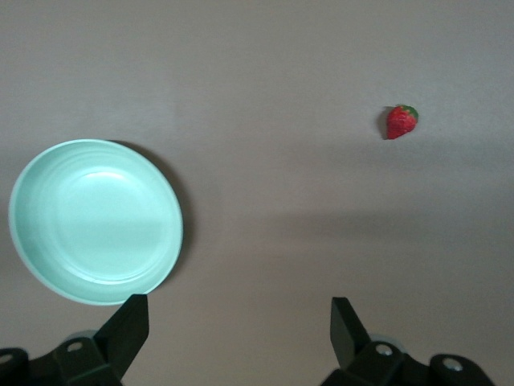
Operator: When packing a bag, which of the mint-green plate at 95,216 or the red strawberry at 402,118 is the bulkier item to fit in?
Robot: the mint-green plate
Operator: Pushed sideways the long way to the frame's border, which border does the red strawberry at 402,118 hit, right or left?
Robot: left
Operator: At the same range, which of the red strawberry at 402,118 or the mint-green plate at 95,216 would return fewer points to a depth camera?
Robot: the red strawberry
